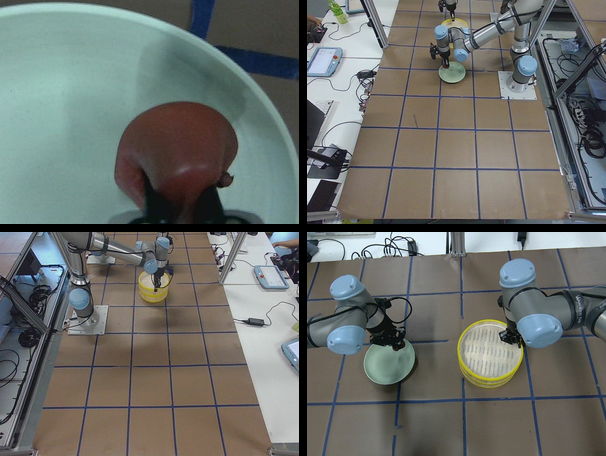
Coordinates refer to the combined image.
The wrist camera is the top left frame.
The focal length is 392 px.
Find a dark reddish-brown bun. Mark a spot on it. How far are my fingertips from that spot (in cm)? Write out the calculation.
Where the fingertips would meet: at (177, 197), depth ≈ 16.0 cm
Dark reddish-brown bun: at (178, 143), depth ≈ 13.8 cm
Forward = object depth − fingertip depth = 13.8 − 16.0 = -2.2 cm
Right of the fingertips ≈ -0.1 cm
Down from the fingertips ≈ -2.7 cm
Straight-line distance = √(forward² + right² + down²) = √((-2.2)² + (-0.1)² + (-2.7)²) = 3.5 cm
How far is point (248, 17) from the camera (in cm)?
16.7
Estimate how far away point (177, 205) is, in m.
0.133
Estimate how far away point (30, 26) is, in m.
0.142
